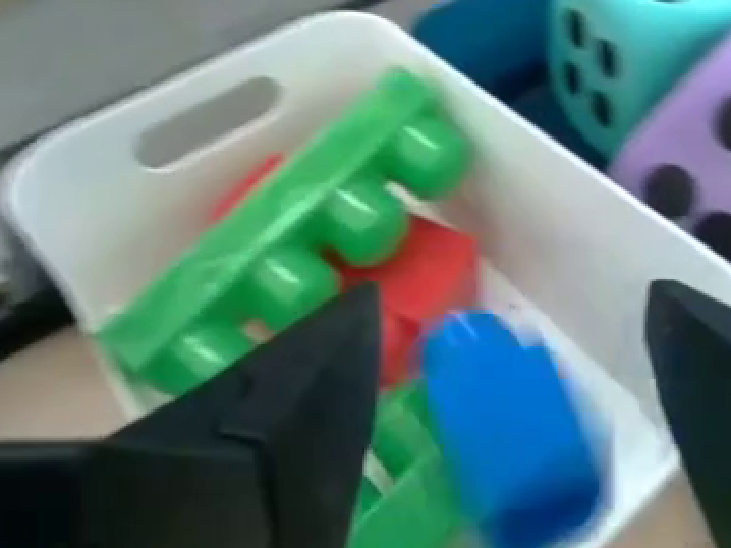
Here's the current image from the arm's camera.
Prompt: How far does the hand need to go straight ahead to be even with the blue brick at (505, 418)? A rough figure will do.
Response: 2cm

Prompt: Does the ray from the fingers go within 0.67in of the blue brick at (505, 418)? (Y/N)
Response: N

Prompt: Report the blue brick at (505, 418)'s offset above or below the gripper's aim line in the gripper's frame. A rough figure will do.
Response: down: 4cm

